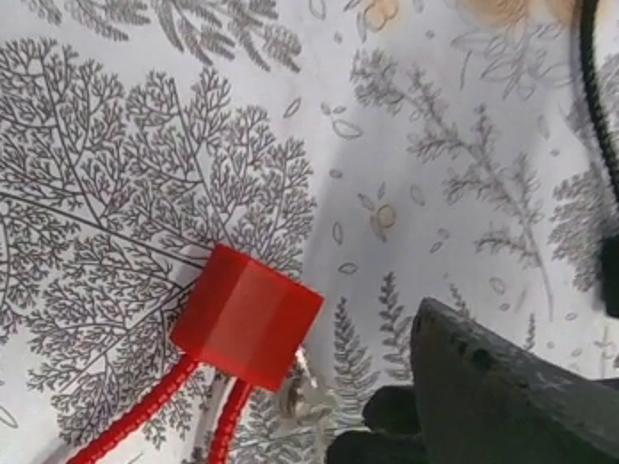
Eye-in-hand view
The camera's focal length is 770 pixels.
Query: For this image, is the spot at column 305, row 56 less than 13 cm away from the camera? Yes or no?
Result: no
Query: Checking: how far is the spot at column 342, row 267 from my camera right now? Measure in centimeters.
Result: That's 24.4 cm.
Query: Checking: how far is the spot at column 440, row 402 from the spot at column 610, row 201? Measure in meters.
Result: That's roughly 0.208 m.
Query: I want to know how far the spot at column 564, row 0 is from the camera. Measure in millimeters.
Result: I'd say 285 mm.
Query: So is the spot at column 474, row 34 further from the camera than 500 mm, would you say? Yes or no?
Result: no
